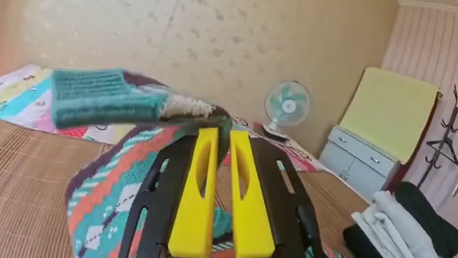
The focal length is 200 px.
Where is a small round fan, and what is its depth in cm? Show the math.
Pixel: (288, 104)
Edges: (266, 109), (308, 111)
Size in the image = sqrt((308 - 266)^2 + (111 - 109)^2) = 42 px
Real size ≈ 40.1 cm
Distance = focal length * real size / size in the image = 200 * 40.1 / 42 = 191.0 cm
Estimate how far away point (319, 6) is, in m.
1.77
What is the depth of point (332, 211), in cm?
94.3
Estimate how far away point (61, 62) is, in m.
1.26
